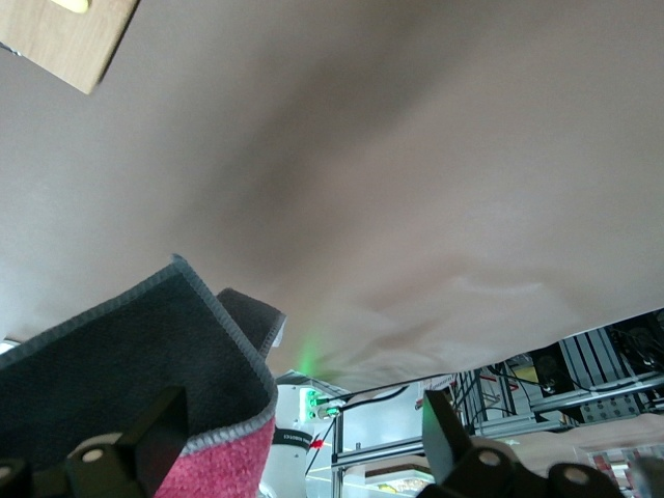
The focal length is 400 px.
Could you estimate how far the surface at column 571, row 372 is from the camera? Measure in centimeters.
139.9 cm

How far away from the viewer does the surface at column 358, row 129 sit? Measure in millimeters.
437 mm

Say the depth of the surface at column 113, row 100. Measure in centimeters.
41.8 cm

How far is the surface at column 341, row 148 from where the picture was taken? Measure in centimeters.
45.8 cm

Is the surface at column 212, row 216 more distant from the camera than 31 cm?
yes

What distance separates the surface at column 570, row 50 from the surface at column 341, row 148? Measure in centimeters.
23.8 cm

